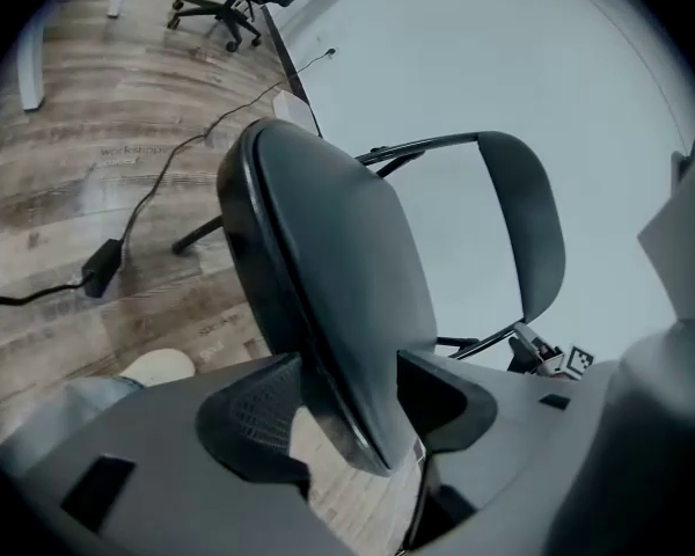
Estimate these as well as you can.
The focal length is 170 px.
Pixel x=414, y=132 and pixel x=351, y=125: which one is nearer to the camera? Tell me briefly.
The closer one is pixel x=414, y=132.
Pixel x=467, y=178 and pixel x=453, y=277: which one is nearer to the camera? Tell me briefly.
The closer one is pixel x=467, y=178.
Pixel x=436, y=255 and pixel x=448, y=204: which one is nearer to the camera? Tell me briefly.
The closer one is pixel x=448, y=204.
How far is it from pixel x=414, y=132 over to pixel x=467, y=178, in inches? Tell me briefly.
Around 11.7 inches.
